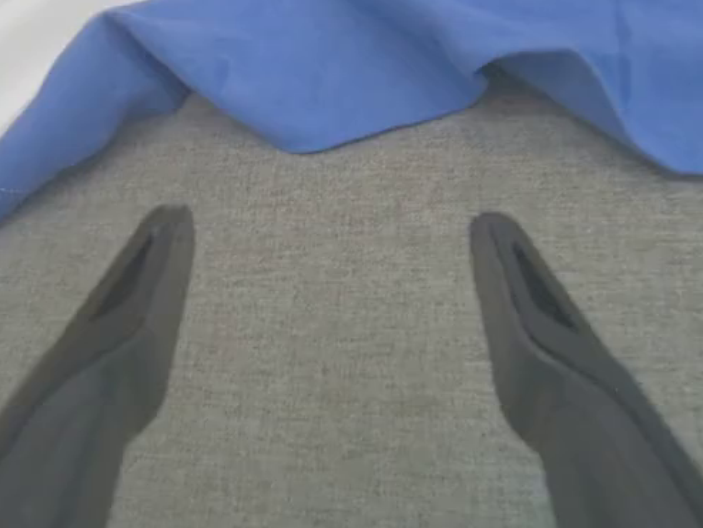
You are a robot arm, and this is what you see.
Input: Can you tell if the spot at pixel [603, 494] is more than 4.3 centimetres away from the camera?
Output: Yes.
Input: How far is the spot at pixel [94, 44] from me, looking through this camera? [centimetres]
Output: Approx. 20.7 centimetres.
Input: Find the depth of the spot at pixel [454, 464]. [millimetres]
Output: Approx. 160 millimetres.
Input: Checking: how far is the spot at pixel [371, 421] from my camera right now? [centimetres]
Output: Approx. 16.8 centimetres.
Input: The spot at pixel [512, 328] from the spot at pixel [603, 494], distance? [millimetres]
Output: Approx. 23 millimetres.
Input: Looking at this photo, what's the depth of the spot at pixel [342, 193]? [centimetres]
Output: Approx. 19.8 centimetres.
